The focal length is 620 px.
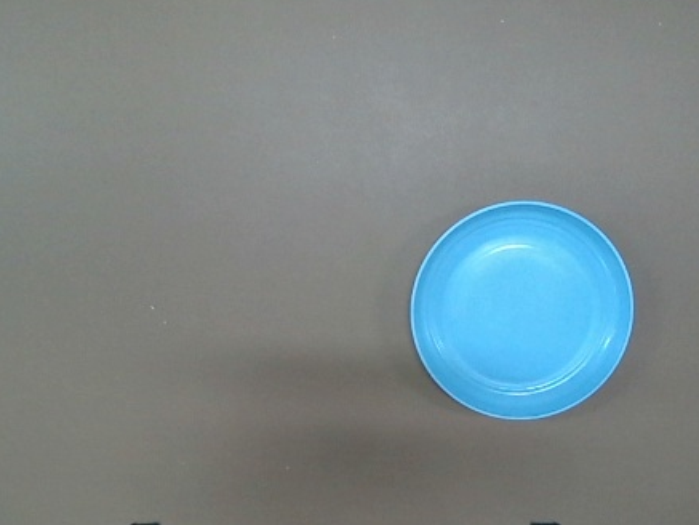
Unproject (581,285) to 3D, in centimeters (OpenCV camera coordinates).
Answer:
(21.0, 2.1, 54.8)

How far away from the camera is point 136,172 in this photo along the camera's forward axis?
1.947 feet

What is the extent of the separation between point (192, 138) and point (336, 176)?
13.7cm

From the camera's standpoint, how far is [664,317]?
55.2cm

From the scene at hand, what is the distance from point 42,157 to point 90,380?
0.215m

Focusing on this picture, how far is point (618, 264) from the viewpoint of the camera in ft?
1.740

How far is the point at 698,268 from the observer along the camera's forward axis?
54.7cm

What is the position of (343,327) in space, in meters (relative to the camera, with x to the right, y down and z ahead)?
(-0.005, 0.061, 0.582)

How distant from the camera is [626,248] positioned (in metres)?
0.552

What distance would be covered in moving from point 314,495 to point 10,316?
1.121ft

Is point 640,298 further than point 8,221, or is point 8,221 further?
point 8,221

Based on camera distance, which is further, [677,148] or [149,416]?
[149,416]

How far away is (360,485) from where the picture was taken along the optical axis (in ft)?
1.927

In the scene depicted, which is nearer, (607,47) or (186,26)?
(607,47)

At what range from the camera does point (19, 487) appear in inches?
24.53

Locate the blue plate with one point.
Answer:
[523, 309]

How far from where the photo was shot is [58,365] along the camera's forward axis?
0.612 metres

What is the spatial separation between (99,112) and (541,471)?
20.97 inches
